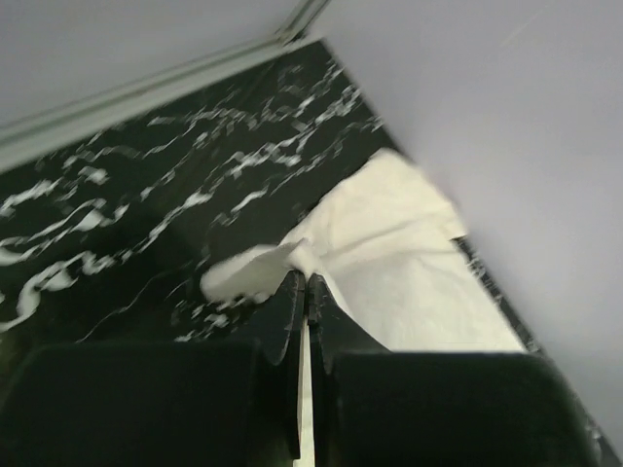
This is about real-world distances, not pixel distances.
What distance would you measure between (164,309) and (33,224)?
0.445 ft

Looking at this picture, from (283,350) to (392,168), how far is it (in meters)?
0.599

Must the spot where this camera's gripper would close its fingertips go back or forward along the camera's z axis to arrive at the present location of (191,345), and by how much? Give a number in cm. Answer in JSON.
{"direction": "back", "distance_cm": 11.4}

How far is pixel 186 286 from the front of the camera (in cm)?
38.9

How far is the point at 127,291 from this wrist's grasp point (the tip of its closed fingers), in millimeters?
270

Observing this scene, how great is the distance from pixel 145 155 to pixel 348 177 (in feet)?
0.973

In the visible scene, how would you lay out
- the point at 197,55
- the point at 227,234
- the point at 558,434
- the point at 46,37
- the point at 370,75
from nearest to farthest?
the point at 558,434 < the point at 46,37 < the point at 227,234 < the point at 197,55 < the point at 370,75

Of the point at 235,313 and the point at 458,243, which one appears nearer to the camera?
the point at 235,313

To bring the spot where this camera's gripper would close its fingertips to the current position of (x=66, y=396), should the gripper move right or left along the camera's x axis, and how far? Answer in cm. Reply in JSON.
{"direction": "left", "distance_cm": 1.9}

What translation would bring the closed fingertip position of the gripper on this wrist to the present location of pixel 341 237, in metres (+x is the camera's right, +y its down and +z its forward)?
(0.042, -0.018, 0.387)

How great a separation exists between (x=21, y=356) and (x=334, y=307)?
12.24 inches

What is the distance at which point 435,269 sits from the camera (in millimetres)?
607

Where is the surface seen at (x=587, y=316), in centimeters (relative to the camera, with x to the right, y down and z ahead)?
(50.0, 14.5, 68.3)

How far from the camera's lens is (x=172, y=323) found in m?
0.370

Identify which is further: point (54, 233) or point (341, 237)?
point (341, 237)

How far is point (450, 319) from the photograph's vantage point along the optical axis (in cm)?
58.1

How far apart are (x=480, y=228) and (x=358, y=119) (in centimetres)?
30.3

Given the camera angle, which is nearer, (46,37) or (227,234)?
(46,37)

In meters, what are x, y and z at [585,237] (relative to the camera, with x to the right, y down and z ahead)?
(0.438, 0.001, 0.604)

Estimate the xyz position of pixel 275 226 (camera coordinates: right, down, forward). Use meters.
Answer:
(-0.046, -0.014, 0.479)

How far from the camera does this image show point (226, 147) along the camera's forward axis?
0.473m

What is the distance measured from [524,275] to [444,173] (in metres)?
0.248

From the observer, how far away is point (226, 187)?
17.88 inches

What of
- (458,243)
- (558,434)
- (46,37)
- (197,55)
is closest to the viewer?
(558,434)

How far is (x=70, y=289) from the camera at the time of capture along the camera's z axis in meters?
0.329

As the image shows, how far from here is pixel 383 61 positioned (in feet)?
2.060

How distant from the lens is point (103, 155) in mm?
382
